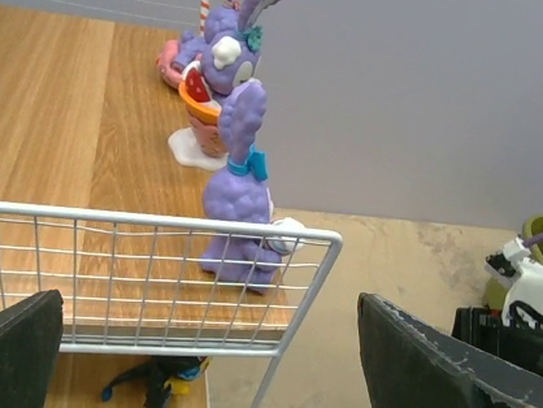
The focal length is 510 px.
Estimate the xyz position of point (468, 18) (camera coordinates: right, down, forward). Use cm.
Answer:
(27.8, -26.2, 74.3)

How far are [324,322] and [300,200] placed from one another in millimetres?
252

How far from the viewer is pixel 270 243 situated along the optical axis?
0.219m

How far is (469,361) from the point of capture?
0.310ft

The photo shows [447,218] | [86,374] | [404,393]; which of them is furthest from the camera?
[447,218]

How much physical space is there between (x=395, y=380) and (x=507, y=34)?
0.782 meters

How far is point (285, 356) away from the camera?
70.6cm

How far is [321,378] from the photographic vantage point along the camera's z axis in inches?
27.46

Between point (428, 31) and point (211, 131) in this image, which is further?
point (428, 31)

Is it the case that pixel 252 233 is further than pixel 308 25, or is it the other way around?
pixel 308 25

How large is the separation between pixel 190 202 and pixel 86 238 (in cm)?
6.1

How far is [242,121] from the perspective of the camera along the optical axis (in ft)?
0.630

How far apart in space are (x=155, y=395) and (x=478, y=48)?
0.693 meters

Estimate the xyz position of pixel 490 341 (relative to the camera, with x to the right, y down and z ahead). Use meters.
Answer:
(0.196, 0.124, 0.464)

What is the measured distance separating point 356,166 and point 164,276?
27.97 inches

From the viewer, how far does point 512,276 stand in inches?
19.22

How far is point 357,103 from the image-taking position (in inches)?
31.93

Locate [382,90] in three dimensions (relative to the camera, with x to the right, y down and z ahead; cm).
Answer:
(17.1, -17.5, 80.3)

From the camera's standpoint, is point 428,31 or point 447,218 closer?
point 428,31

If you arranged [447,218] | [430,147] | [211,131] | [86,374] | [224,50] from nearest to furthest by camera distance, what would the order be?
[224,50] < [211,131] < [86,374] < [430,147] < [447,218]

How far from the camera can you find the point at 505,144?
3.027 feet

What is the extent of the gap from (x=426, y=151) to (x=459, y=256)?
0.222 meters

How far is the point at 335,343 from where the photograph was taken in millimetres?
749
